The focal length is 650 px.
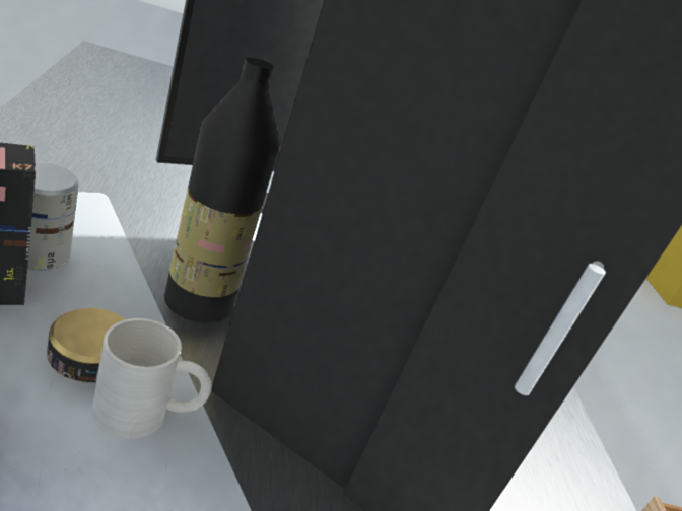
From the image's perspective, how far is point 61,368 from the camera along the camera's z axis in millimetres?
634

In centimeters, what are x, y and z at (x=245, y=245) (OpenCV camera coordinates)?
(-11.1, -1.1, 75.0)

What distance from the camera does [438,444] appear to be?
21.92 inches

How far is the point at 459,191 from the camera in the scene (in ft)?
1.606

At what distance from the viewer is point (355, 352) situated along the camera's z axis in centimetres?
58.3

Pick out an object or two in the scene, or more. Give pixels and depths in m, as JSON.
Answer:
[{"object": "bottle", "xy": [224, 199], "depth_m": 0.698}, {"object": "can", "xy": [79, 343], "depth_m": 0.639}, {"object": "mug", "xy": [138, 388], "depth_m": 0.573}]

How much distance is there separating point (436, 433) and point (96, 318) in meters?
0.368

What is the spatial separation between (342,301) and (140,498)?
9.61 inches

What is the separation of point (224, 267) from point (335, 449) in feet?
0.807

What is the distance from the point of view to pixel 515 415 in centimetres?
51.2

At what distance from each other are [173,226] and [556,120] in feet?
2.112

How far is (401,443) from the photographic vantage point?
576mm

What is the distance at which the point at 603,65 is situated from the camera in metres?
0.409

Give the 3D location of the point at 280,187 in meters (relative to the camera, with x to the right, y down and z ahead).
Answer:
(-0.053, -0.060, 0.567)

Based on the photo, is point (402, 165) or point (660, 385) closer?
point (402, 165)

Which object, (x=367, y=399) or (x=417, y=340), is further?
(x=367, y=399)

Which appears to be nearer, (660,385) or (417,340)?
(417,340)

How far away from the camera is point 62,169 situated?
76.1 centimetres
